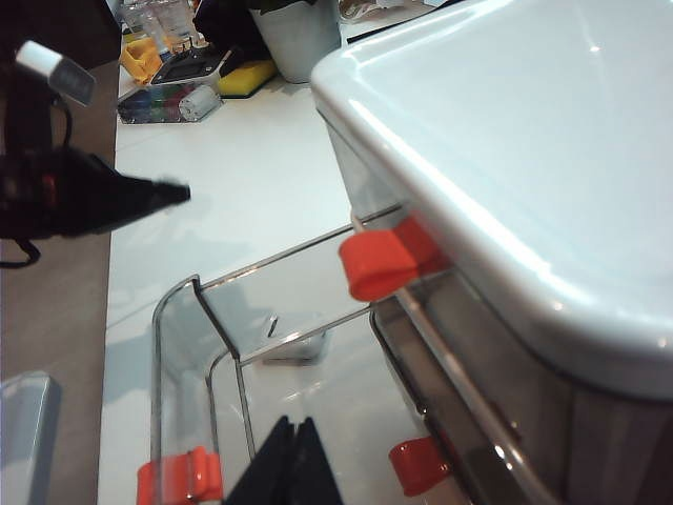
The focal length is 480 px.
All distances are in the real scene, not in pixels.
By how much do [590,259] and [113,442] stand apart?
1.275 ft

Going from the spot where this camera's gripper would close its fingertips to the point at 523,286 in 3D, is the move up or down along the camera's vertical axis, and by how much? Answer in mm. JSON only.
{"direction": "up", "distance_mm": 32}

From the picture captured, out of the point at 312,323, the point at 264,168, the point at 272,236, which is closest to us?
the point at 312,323

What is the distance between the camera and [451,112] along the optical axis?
10.4 cm

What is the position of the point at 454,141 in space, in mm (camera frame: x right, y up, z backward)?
(22, 22, -95)

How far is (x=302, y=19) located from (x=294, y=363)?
55.5 centimetres

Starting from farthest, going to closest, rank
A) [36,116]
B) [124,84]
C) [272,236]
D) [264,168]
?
[124,84] → [264,168] → [272,236] → [36,116]

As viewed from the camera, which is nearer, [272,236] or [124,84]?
[272,236]

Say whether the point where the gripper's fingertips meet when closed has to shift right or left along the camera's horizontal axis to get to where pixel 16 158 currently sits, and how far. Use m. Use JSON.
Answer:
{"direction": "left", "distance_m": 0.201}

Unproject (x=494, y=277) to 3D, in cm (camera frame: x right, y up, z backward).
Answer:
(2.2, -0.4, -6.8)

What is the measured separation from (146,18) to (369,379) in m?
1.047

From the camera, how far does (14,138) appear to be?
31.3 cm

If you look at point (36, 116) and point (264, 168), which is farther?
point (264, 168)

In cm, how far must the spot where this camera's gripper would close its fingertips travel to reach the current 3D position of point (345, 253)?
4.4

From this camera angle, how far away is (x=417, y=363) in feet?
0.540

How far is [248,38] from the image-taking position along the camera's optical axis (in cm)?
86.8

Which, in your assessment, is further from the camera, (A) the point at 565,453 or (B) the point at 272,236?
(B) the point at 272,236

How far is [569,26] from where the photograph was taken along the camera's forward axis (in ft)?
0.397

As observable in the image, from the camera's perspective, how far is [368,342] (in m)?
0.375

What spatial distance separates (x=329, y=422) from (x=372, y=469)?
0.046 metres

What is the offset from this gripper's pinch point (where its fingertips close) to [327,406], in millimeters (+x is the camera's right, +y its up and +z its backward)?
(-2, -74, -245)

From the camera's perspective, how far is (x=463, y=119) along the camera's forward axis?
10.1 cm

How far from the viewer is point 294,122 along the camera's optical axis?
2.305 feet

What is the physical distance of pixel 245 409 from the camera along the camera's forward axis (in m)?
0.354

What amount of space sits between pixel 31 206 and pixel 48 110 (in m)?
0.069

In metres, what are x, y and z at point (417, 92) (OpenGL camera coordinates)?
(0.018, 0.038, -0.115)

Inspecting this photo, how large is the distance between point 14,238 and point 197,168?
359mm
